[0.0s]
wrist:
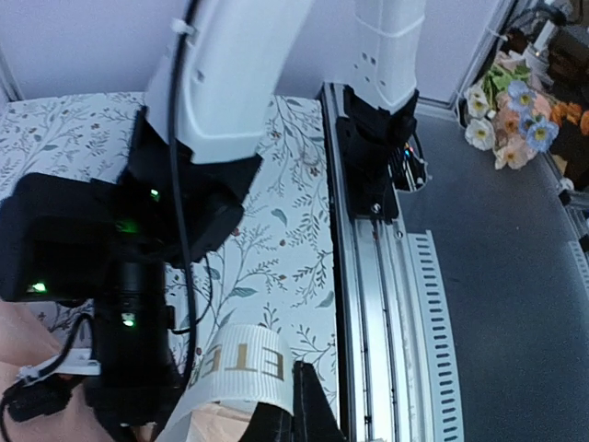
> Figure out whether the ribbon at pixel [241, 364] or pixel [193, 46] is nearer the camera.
the ribbon at pixel [241, 364]
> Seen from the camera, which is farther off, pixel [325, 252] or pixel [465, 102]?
pixel [465, 102]
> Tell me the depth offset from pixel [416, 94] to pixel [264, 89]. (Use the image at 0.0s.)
roughly -15.6 centimetres
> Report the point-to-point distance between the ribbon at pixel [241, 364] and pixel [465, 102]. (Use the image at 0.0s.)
roughly 65.6 centimetres
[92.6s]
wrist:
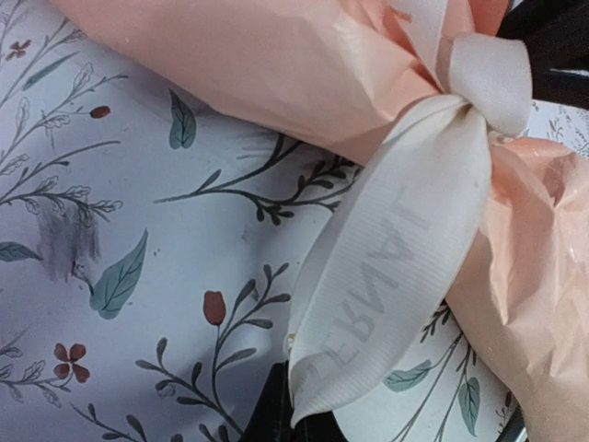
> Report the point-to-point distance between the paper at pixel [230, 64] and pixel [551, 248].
roughly 10.5 centimetres
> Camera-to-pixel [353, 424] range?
roughly 9.7 centimetres
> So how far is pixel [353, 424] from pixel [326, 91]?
roughly 11.1 centimetres
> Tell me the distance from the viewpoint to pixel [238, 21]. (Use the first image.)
roughly 11.7 centimetres
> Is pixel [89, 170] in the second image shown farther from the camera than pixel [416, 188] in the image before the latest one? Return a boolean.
false
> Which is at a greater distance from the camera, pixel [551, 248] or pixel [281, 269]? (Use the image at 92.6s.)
pixel [281, 269]
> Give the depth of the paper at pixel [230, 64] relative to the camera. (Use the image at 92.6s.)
roughly 7.3 centimetres
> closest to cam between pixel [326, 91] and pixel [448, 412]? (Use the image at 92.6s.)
pixel [326, 91]
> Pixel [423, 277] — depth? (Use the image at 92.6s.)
roughly 5.7 centimetres
